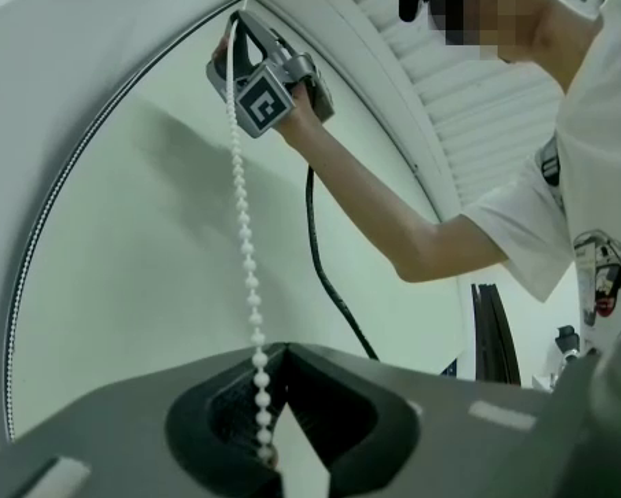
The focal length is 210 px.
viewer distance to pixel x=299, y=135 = 244 millimeters
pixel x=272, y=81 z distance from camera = 178 millimeters
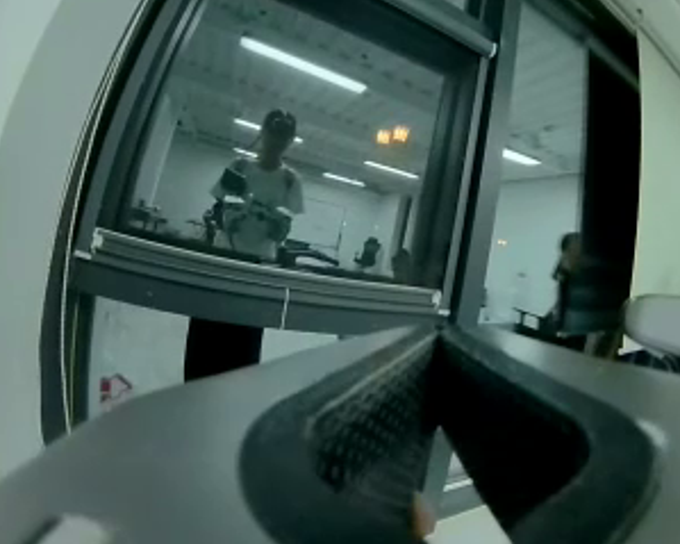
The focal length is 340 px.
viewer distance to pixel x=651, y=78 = 970 millimeters
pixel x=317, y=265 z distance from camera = 786 millimeters
